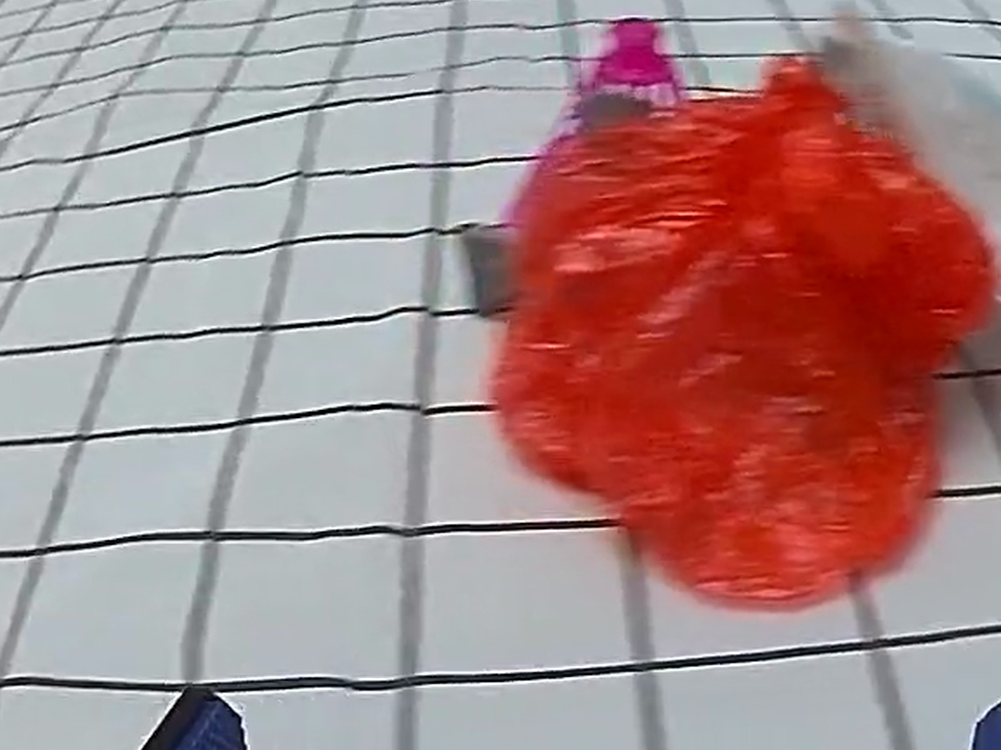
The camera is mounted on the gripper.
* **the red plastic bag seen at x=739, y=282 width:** 0.107 m
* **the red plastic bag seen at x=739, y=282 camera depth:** 0.213 m
